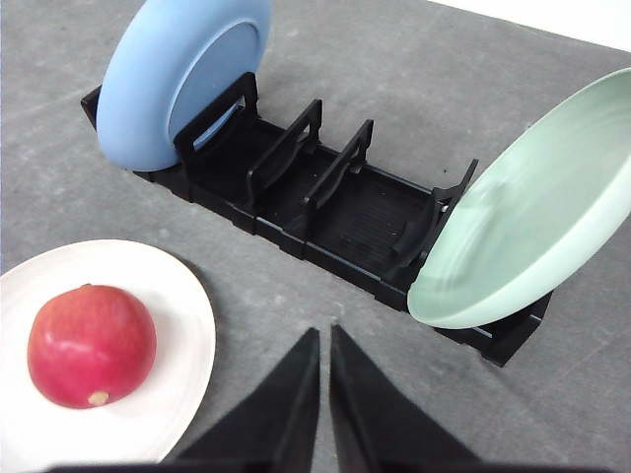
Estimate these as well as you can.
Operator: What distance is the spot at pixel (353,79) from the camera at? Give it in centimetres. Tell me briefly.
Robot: The spot at pixel (353,79) lies at roughly 52.2cm from the camera.
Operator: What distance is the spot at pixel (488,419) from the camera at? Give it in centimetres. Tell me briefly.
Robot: The spot at pixel (488,419) lies at roughly 31.1cm from the camera.
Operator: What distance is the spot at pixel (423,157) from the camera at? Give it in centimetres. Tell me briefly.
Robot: The spot at pixel (423,157) lies at roughly 45.0cm from the camera.
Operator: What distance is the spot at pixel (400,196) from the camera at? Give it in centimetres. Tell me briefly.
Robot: The spot at pixel (400,196) lies at roughly 41.2cm from the camera.
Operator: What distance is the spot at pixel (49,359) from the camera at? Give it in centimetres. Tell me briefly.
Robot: The spot at pixel (49,359) lies at roughly 26.4cm from the camera.
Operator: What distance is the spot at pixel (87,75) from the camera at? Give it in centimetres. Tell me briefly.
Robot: The spot at pixel (87,75) lies at roughly 52.9cm from the camera.
